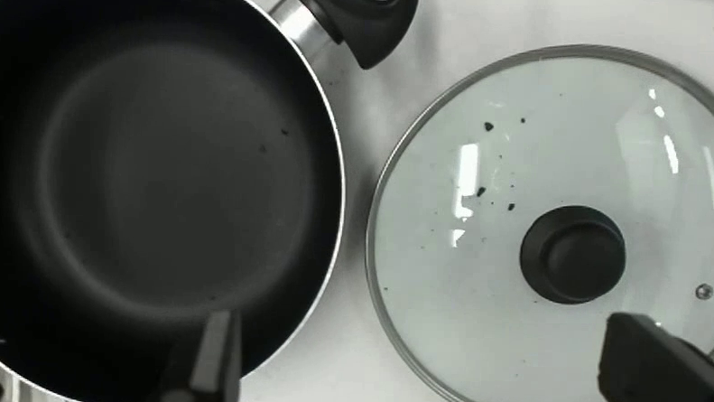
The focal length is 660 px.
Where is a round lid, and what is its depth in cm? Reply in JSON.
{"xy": [575, 198], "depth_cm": 42.8}
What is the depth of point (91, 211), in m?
0.475
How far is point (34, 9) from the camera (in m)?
0.394
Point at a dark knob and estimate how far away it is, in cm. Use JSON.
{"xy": [575, 243], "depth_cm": 41.3}
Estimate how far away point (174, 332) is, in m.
0.473
